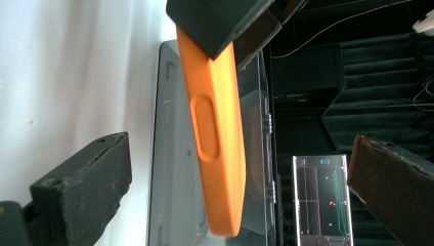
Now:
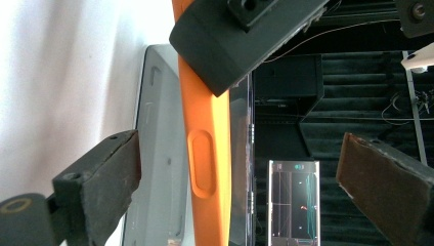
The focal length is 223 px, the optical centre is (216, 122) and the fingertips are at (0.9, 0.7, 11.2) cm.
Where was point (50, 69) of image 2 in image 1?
[74, 64]
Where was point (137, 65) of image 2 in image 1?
[153, 61]
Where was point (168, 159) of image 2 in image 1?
[188, 151]
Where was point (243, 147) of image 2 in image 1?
[259, 135]
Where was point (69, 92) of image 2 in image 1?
[91, 88]
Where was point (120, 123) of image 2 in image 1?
[140, 122]
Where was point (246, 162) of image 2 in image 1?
[264, 151]
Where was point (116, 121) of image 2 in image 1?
[136, 120]
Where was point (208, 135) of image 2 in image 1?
[209, 100]
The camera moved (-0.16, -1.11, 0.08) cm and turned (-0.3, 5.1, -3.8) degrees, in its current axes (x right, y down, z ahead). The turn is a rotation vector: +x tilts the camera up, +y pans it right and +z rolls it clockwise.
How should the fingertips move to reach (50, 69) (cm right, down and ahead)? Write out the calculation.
Match in image 1: (74, 64)
Lens distortion: small
Without the rotation = (74, 64) rotated by (0.3, -5.1, 3.8) degrees = (49, 48)
Shift in y = 48 - 69 = -21 px
Pixels from centre = 48 - 122 = -74 px
Depth = (focal length * move down - pixels from centre * move ahead) / shift = (223 * (-1.11) - (-74) * 0.08) / (-21) = (-247.53 - (-5.92)) / (-21) = -241.61 / (-21) = 11.5 cm
Right of the camera: about -8.7 cm
Down from the camera: about -2.8 cm
From the fingertips = (right, down, depth) - fingertips = (-8.7, -2.8, 11.5) - (0.9, 0.7, 11.2) = (-9.6, -3.5, 0.3) cm
Between the fingers? no
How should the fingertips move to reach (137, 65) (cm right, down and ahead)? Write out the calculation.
Match in image 1: (153, 61)
Lens distortion: small
Without the rotation = (153, 61) rotated by (0.3, -5.1, 3.8) degrees = (135, 53)
Shift in y = 53 - 65 = -12 px
Pixels from centre = 53 - 122 = -69 px
Depth = (focal length * move down - pixels from centre * move ahead) / shift = (223 * (-1.11) - (-69) * 0.08) / (-12) = (-247.53 - (-5.52)) / (-12) = -242.01 / (-12) = 20.2 cm
Right of the camera = (x - centre x) * depth / focal length = (137 - 216) * 20.2 / 223 = -7.2 cm
Down from the camera = (y - centre y) * depth / focal length = (65 - 122) * 20.2 / 223 = -5.2 cm
From the fingertips = (right, down, depth) - fingertips = (-7.2, -5.2, 20.2) - (0.9, 0.7, 11.2) = (-8.1, -5.9, 9.0) cm
Between the fingers? no
